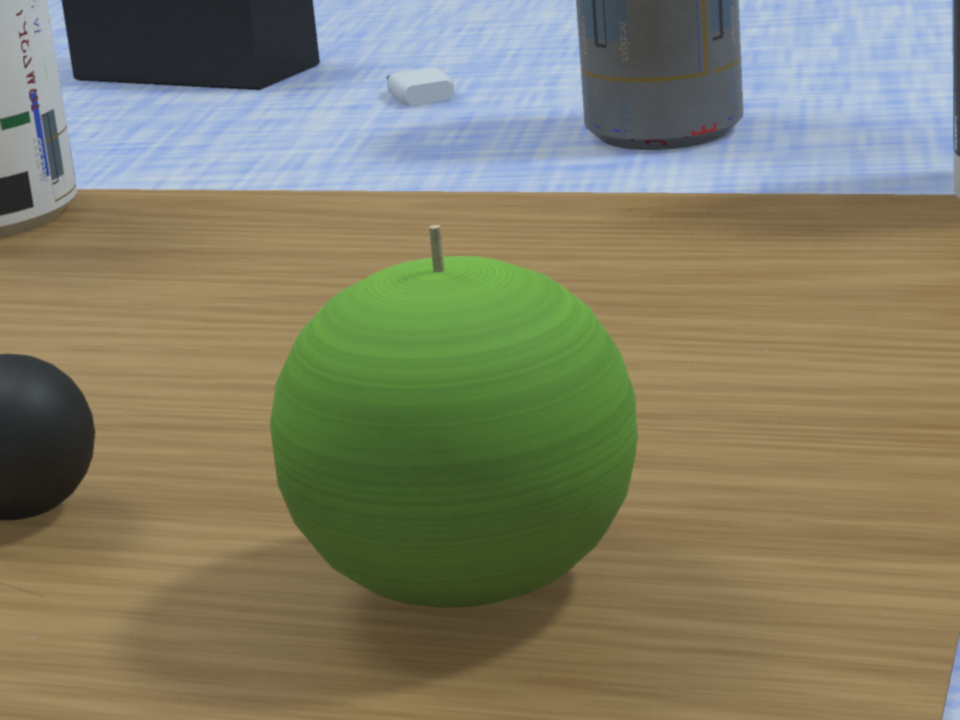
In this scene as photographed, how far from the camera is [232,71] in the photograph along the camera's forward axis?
0.996 metres

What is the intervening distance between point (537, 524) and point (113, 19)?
2.080 feet

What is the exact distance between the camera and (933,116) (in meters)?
0.850

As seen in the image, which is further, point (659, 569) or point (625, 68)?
point (625, 68)

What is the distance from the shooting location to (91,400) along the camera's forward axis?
625mm

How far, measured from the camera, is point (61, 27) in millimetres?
1179

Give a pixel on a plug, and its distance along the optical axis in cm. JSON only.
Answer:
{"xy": [420, 86], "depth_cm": 93.5}

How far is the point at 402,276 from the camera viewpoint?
46.7 centimetres

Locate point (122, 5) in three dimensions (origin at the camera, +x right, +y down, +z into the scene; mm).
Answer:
(-171, -170, 1014)

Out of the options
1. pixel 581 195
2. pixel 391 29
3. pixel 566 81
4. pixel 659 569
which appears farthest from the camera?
pixel 391 29

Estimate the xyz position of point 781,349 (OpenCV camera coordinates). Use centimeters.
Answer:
(8.8, -0.3, 61.6)

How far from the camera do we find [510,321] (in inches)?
17.73

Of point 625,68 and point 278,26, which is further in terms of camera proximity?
point 278,26

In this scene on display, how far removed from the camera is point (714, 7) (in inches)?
32.22

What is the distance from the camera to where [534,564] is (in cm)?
45.6

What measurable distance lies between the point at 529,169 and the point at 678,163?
58 mm

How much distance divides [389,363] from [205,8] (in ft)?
1.904

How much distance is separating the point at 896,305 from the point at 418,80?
35.1cm
